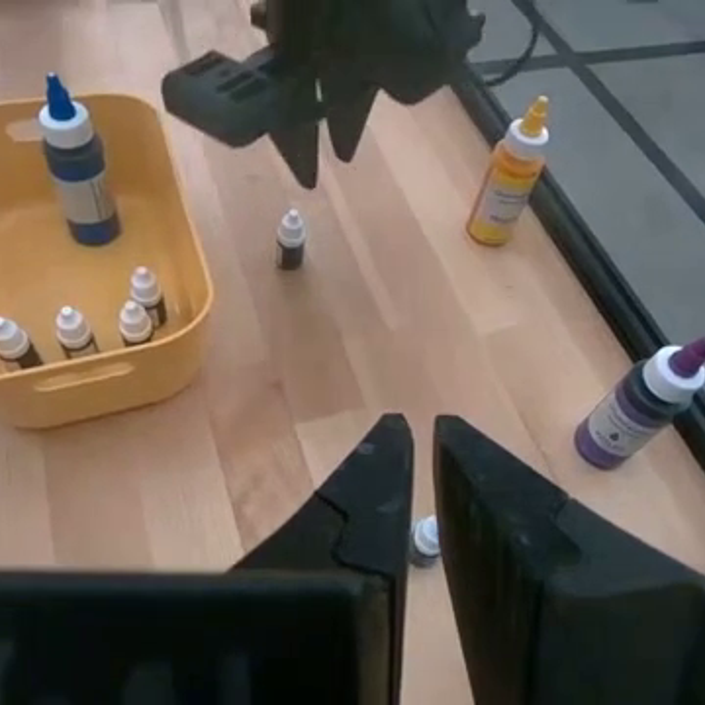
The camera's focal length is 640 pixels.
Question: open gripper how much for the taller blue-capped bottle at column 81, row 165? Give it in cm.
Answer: Looks like 3.4 cm.

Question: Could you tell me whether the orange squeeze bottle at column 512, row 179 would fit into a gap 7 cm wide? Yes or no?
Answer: yes

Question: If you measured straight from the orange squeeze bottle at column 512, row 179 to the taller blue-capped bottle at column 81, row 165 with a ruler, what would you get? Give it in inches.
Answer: It's about 11.0 in.

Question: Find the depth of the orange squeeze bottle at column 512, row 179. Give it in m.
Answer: The camera is 0.441 m from the orange squeeze bottle at column 512, row 179.

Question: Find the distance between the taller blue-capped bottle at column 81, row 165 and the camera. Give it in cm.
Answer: Looks like 38.6 cm.

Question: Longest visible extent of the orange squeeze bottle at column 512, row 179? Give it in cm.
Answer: around 11.6 cm

